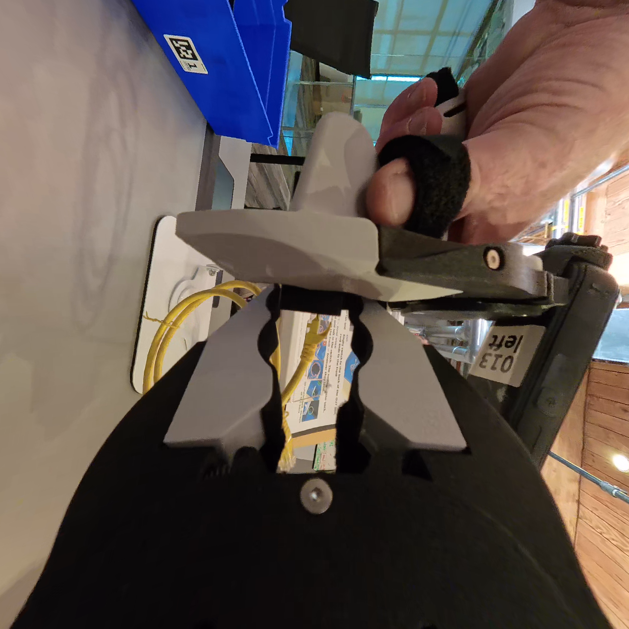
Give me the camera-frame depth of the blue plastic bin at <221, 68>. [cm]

29.9cm

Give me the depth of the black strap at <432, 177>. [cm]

7.8cm

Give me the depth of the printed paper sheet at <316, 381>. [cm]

37.4cm

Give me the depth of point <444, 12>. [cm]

429.0cm

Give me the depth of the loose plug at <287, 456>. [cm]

18.4cm

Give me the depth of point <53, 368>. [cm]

21.8cm

